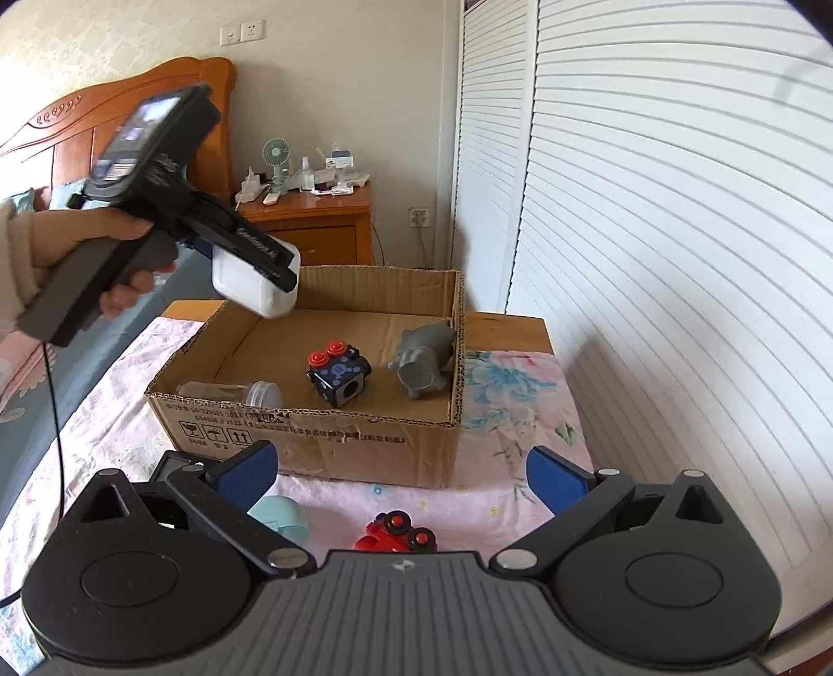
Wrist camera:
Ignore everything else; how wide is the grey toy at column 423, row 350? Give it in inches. Side to side, the width of the grey toy at column 423, row 350 is about 1.8 in.
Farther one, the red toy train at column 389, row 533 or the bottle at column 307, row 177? Of the red toy train at column 389, row 533 and the bottle at column 307, row 177, the more remote from the camera is the bottle.
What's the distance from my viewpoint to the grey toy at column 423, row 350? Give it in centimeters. Measured from the camera, the grey toy at column 423, row 350 is 33.0 cm away.
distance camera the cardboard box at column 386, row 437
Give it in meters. The range from the camera to the cardboard box at column 386, row 437 is 0.257 m.
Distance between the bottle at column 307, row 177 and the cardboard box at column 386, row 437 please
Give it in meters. In the real scene, the bottle at column 307, row 177 and the cardboard box at column 386, row 437 are separated by 1.227 m, point to point.
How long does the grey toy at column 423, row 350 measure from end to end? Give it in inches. A ruler laid along the grey toy at column 423, row 350 would read about 2.7 in.
